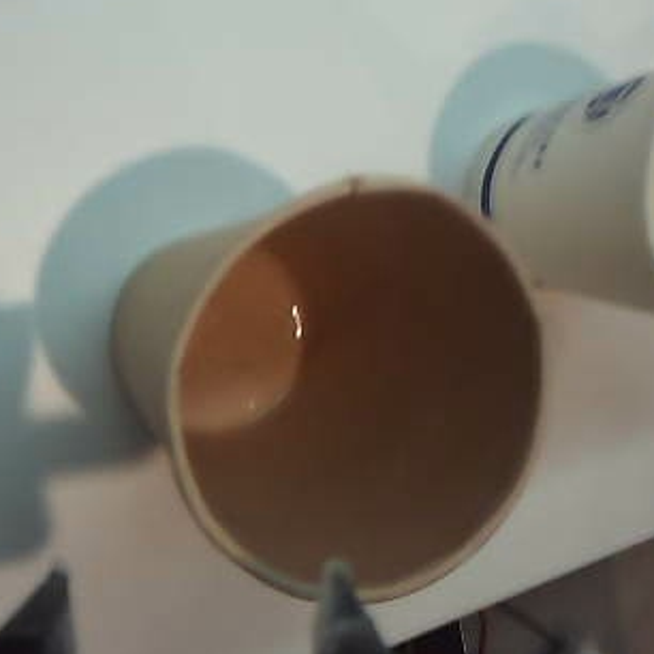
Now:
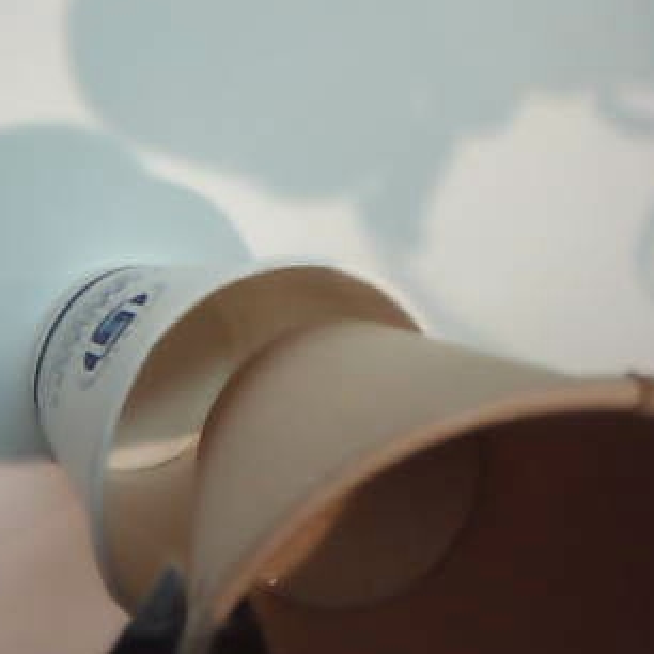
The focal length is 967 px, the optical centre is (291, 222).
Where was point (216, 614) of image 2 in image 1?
on the gripper
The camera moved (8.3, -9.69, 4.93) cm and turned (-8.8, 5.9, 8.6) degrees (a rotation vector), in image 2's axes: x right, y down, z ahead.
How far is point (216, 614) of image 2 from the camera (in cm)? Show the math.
Match in image 1: it moves with the camera, so can't triangulate
Estimated depth ≈ 8.6 cm
